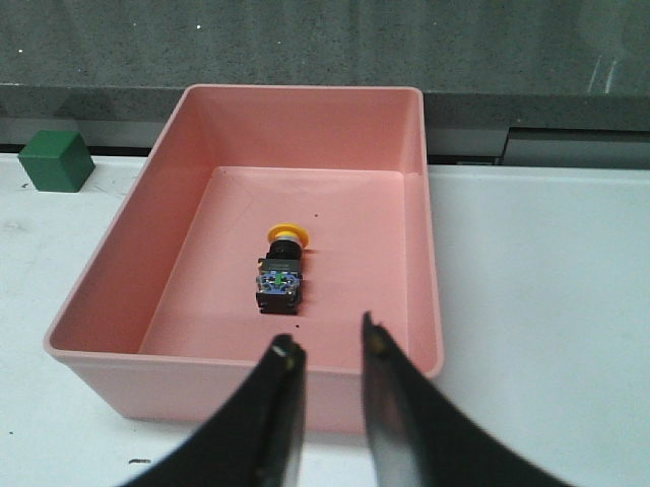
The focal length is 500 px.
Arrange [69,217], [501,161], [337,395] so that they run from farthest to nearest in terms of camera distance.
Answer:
[501,161] > [69,217] > [337,395]

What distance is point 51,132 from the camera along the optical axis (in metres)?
0.566

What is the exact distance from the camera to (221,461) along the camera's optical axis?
0.220ft

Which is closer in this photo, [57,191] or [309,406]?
[309,406]

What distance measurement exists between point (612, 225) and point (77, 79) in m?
0.585

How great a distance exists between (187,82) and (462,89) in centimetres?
29.3

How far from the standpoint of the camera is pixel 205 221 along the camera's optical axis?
0.524 m

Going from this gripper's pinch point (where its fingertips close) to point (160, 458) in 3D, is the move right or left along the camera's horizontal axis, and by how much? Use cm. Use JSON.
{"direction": "left", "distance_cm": 11.8}

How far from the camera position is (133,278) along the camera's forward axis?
40.6cm

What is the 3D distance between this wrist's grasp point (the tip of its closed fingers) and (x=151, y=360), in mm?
213

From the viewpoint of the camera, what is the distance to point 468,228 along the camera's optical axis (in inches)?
19.96

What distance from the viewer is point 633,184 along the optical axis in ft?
1.782

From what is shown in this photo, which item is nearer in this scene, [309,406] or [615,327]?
[309,406]

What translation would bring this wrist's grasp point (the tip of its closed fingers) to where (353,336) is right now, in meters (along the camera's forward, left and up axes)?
(0.306, -0.024, -0.056)

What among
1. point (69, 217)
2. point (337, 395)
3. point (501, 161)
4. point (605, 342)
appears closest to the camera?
point (337, 395)

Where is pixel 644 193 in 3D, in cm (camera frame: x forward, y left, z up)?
(53.3, -34.0, 4.1)

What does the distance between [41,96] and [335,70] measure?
329 millimetres

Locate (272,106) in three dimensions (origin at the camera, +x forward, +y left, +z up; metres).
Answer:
(0.525, 0.052, 0.132)

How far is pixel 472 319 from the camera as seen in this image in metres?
0.433

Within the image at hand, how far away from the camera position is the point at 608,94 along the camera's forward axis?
19.90 inches

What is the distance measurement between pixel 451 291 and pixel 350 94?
220 millimetres

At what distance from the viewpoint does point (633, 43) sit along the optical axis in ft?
1.900

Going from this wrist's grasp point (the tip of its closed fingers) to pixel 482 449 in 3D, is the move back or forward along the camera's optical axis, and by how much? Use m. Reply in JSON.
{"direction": "back", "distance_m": 0.049}

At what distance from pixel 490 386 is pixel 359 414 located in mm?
119

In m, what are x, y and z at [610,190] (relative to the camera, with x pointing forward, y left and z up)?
(0.538, -0.308, 0.044)

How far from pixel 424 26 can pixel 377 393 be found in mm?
619

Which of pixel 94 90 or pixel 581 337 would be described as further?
pixel 94 90
